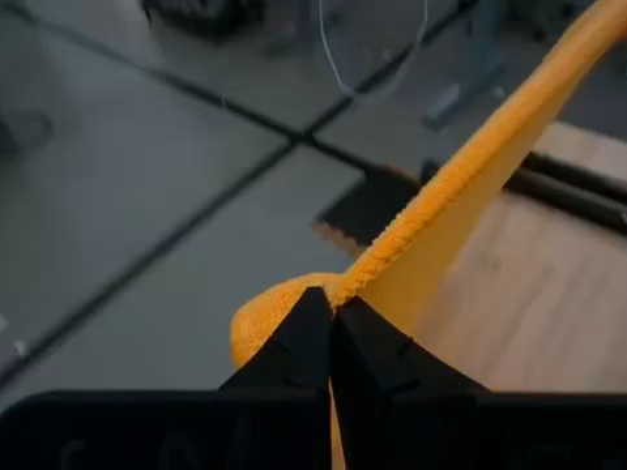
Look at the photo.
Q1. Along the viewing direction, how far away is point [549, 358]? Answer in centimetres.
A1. 43.3 centimetres

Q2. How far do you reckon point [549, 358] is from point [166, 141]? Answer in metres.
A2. 2.069 metres

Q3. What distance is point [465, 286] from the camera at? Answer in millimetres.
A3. 494 millimetres

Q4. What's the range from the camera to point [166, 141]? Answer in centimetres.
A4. 214.4 centimetres

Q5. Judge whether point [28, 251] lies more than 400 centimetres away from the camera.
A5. no

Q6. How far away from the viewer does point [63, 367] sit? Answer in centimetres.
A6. 137.6 centimetres

